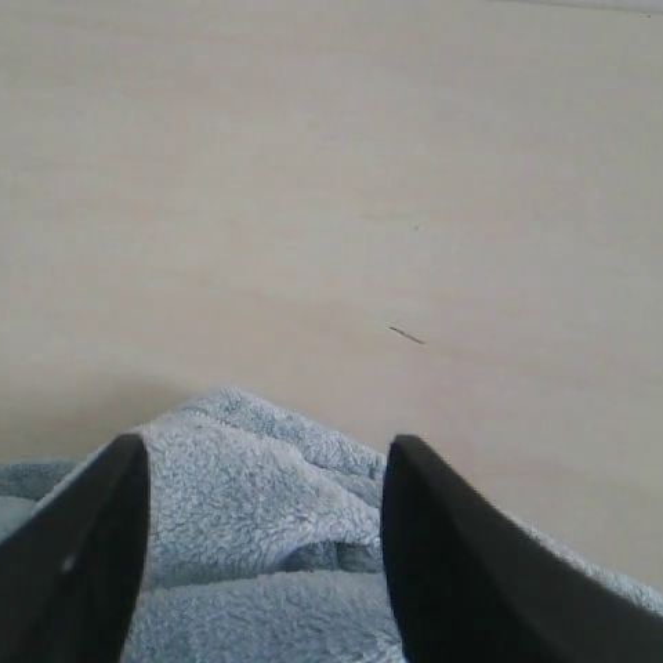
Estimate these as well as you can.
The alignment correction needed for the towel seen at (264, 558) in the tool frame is 1 mm to the left and 85 mm down.
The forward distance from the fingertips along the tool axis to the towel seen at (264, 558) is 81 mm.
